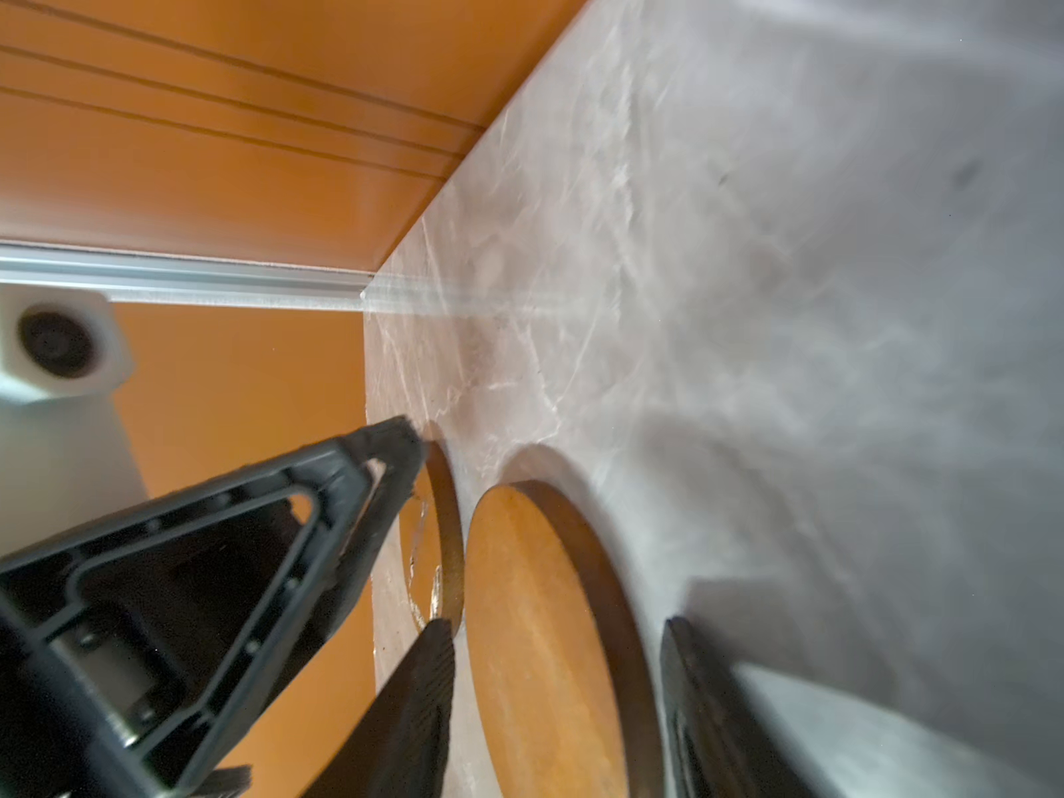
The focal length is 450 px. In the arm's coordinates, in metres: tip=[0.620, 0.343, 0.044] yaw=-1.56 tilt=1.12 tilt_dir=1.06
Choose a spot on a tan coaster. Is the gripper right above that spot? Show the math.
Tan coaster: pixel (555, 646)
Going straight down, the gripper lands at: (647, 613)
Offset right in the image: about -0.023 m
Offset up in the image: about -0.016 m
Image right, in the arm's axes = (cos(yaw), sin(yaw)) = (cos(-1.56), sin(-1.56)) = (0.011, -1.000)
Image up, in the arm's axes = (-sin(yaw), cos(yaw)) = (1.000, 0.011)
Move = offset right * image right + offset up * image up = -0.023 * (0.011, -1.000) + (-0.016) * (1.000, 0.011) = (-0.016, 0.023) m
New position = tip + move = (0.620, 0.343) + (-0.016, 0.023) = (0.604, 0.366) m
Length of the move = sqrt((-0.016)^2 + 0.023^2) = 0.028 m
Lined up (within 0.02 m)? 0.028 >= 0.02, so no
